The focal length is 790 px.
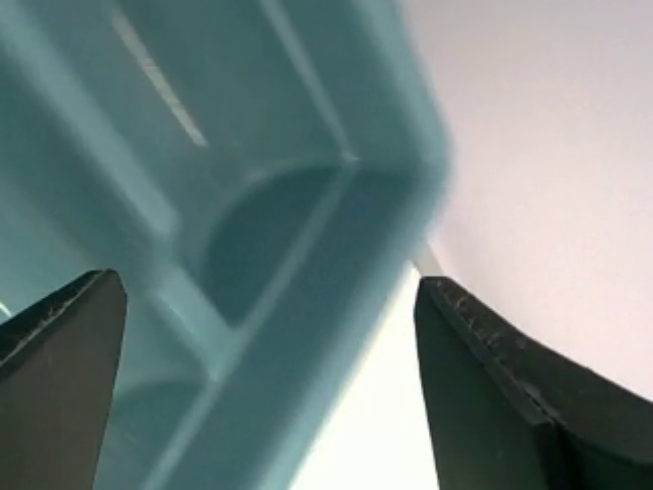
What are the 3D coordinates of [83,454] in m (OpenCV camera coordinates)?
(-0.039, 0.034, 0.127)

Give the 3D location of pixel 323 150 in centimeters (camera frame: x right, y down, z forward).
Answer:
(-0.2, -4.3, 35.6)

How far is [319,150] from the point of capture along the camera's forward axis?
35.6 centimetres

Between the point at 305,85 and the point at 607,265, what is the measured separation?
254 mm

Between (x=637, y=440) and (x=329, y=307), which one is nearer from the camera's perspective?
(x=637, y=440)

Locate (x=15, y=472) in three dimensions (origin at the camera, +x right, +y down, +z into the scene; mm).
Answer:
(-38, 28, 96)

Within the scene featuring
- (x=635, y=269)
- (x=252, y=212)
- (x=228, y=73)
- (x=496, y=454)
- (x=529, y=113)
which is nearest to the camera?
(x=496, y=454)

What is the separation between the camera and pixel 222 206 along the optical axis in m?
0.357

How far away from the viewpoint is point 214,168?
13.66 inches

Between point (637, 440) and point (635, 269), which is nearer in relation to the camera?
point (637, 440)

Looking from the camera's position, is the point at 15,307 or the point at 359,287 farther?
the point at 359,287

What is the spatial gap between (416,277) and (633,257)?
134mm

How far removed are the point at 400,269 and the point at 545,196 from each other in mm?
170

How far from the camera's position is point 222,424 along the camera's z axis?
0.295 meters

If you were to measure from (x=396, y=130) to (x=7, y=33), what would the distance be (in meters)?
0.179

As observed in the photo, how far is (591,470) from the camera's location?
66mm

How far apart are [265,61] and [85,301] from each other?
22.0 centimetres

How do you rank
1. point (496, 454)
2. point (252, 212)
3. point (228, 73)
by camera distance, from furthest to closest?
point (252, 212) > point (228, 73) > point (496, 454)

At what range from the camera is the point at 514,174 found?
46.5 cm

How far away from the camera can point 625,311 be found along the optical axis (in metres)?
0.521

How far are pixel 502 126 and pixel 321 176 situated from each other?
0.132 metres

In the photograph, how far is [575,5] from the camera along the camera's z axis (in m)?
0.356

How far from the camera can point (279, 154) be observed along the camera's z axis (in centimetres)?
35.8
